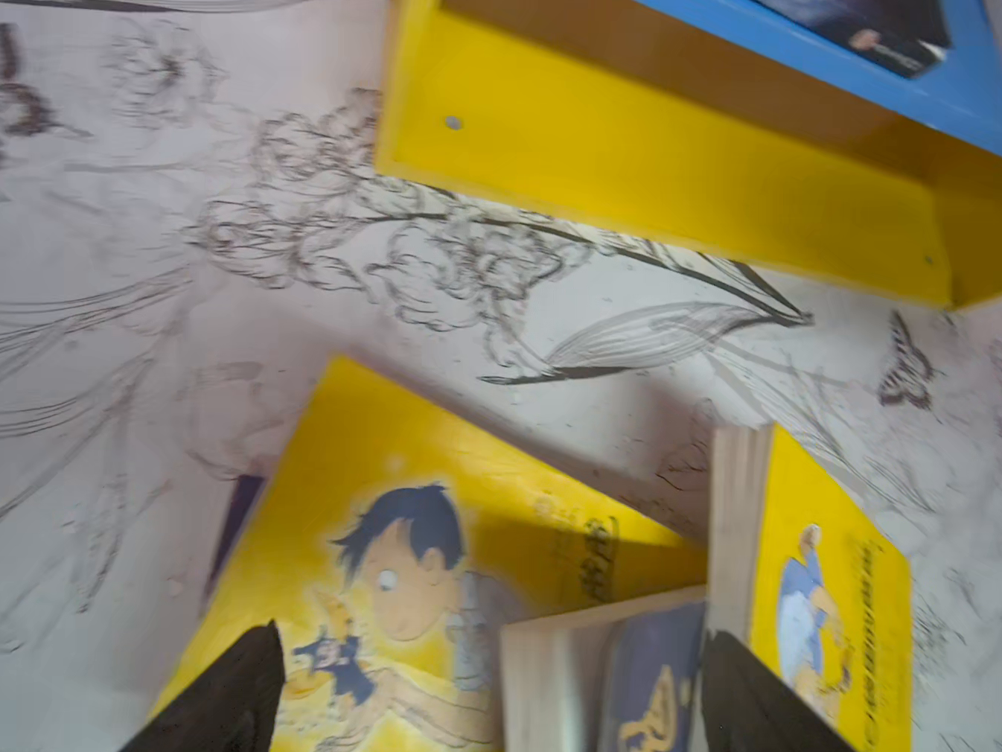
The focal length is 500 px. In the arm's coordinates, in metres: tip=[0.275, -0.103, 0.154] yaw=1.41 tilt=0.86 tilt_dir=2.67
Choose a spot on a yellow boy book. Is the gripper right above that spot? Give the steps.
Yellow boy book: pixel (420, 537)
Going straight down, the gripper lands at: (391, 616)
Offset right in the picture ≈ 0.009 m
Offset up in the picture ≈ 0.026 m
Picture right, in the arm's axes = (cos(yaw), sin(yaw)) = (cos(1.41), sin(1.41)) = (0.160, 0.987)
Picture up, in the arm's axes = (-sin(yaw), cos(yaw)) = (-0.987, 0.160)
Move = offset right × picture right + offset up × picture up = 0.009 × (0.160, 0.987) + 0.026 × (-0.987, 0.160) = (-0.024, 0.013) m
New position = tip + move = (0.275, -0.103) + (-0.024, 0.013) = (0.251, -0.090) m
Distance to move = √((-0.024)² + 0.013²) = 0.027 m
Lined up (within 0.02 m)? 0.027 ≥ 0.02, so no
